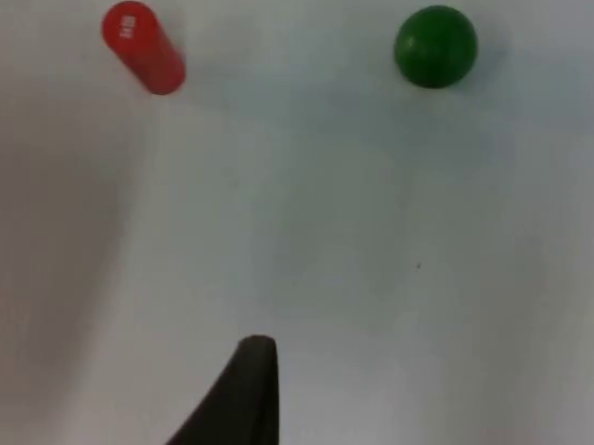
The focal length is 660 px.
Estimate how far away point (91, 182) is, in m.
0.384
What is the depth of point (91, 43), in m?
0.401
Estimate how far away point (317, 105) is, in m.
0.383
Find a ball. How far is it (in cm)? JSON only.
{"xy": [435, 46], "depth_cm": 34.8}
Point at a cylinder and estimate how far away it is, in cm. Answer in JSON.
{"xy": [142, 48], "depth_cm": 33.5}
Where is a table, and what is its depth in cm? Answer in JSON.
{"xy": [339, 251], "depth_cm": 36.6}
